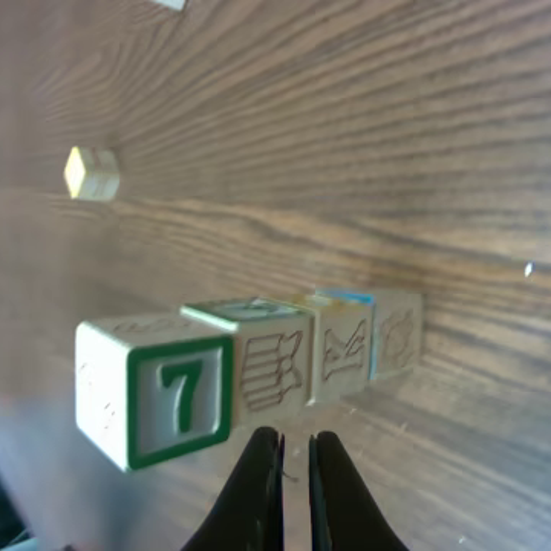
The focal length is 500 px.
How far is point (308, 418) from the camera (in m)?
0.244
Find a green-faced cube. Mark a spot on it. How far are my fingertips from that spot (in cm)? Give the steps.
Where the fingertips would meet: at (309, 455), depth ≈ 9.5 cm
Green-faced cube: at (153, 360), depth ≈ 11.4 cm
Forward = object depth - fingertip depth = 11.4 - 9.5 = 1.9 cm
Right of the fingertips ≈ -3.6 cm
Down from the fingertips ≈ -1.5 cm
Total distance = √(forward² + right² + down²) = √(1.9² + (-3.6)² + (-1.5)²) = 4.3 cm
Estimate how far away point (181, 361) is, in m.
0.119
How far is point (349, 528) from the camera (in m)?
0.061
